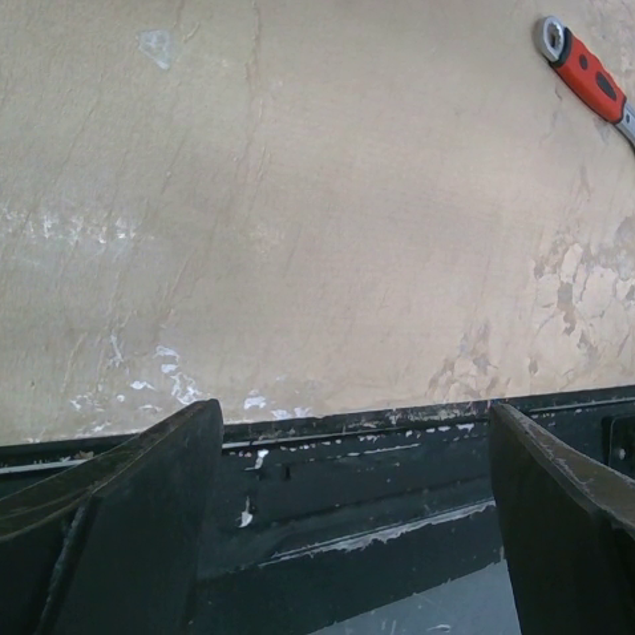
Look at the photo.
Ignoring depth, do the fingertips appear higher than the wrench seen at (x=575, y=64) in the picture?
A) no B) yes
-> A) no
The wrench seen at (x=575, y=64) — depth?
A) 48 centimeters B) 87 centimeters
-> A) 48 centimeters
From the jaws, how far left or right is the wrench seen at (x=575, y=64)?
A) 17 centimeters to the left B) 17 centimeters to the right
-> B) 17 centimeters to the right
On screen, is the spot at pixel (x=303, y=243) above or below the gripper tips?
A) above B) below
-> A) above
